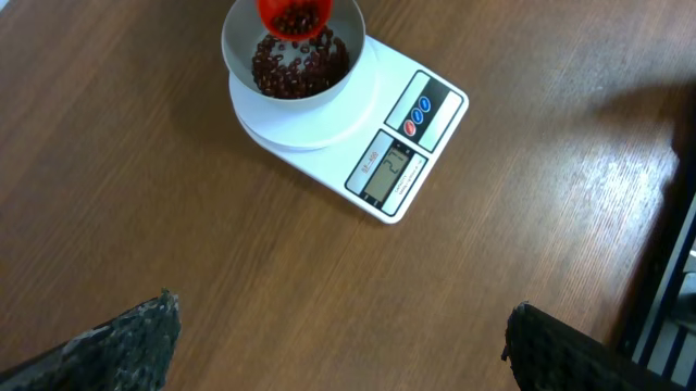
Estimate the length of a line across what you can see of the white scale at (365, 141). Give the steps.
Real size ≈ 15.3 cm
Edge pixels: (301, 170), (380, 42)
Size in pixels = √((380 - 301)² + (170 - 42)²) = 150 px
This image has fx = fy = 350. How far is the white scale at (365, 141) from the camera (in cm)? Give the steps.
Depth = focal length × real size / size in pixels = 350 × 15.3 / 150 = 35.7 cm
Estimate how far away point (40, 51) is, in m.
0.399
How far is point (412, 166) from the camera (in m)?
0.339
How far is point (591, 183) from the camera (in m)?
0.347
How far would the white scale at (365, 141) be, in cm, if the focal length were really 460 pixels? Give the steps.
Depth = focal length × real size / size in pixels = 460 × 15.3 / 150 = 46.9 cm
